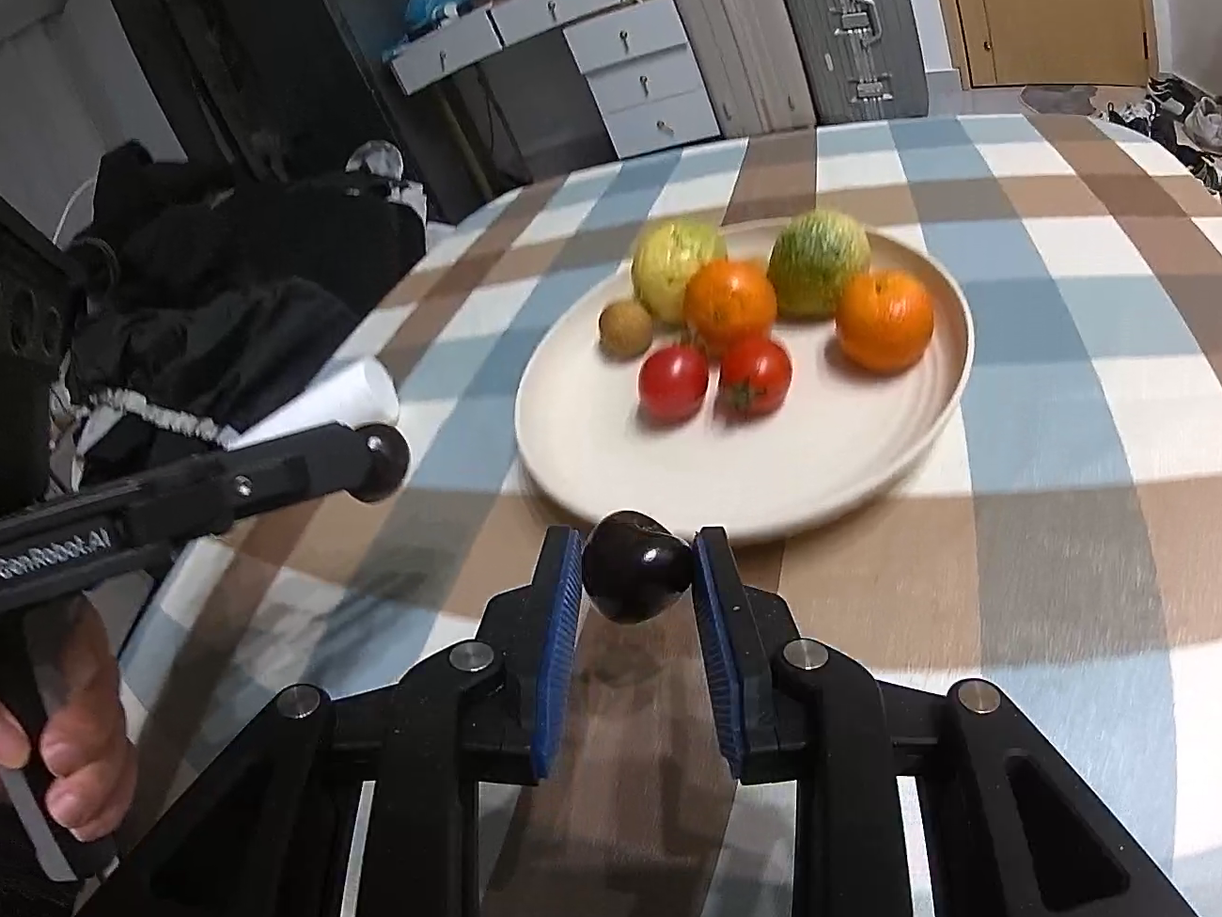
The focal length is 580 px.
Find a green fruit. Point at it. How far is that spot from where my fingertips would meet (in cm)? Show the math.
Where the fingertips would meet: at (638, 566), depth ≈ 12.9 cm
Green fruit: at (671, 250), depth ≈ 26.7 cm
Ahead = object depth - fingertip depth = 26.7 - 12.9 = 13.8 cm
Right of the fingertips ≈ 1.7 cm
Down from the fingertips ≈ -11.1 cm
Distance = √(ahead² + right² + down²) = √(13.8² + 1.7² + (-11.1)²) = 17.8 cm
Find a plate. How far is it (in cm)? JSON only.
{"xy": [849, 433], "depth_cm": 20.6}
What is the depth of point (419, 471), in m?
0.289
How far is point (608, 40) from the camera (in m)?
1.477
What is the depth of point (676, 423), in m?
0.243
